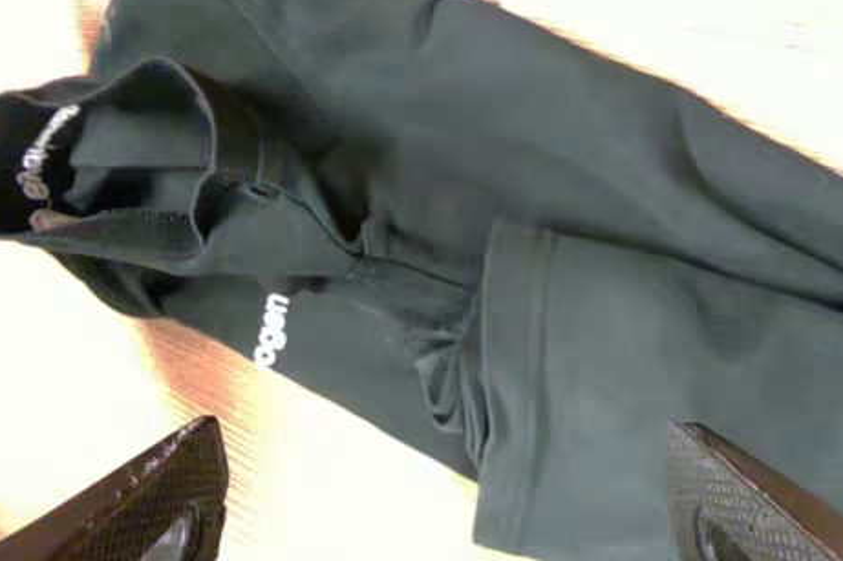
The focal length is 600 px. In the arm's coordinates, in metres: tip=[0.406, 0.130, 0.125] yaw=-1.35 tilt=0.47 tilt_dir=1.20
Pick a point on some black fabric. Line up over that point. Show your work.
Black fabric: at (575, 269)
Spot straight below the gripper: (580, 295)
Offset right in the image ≈ -0.002 m
Offset up in the image ≈ 0.008 m
Image right, in the arm's axes = (cos(yaw), sin(yaw)) = (cos(-1.35), sin(-1.35)) = (0.219, -0.976)
Image up, in the arm's axes = (-sin(yaw), cos(yaw)) = (0.976, 0.219)
Move = offset right × image right + offset up × image up = -0.002 × (0.219, -0.976) + 0.008 × (0.976, 0.219) = (0.007, 0.004) m
Goal = tip + move = (0.406, 0.130) + (0.007, 0.004) = (0.413, 0.134) m
Length of the move = √(0.007² + 0.004²) = 0.008 m
Lined up before moving (within 0.02 m)? 0.008 < 0.02, so yes
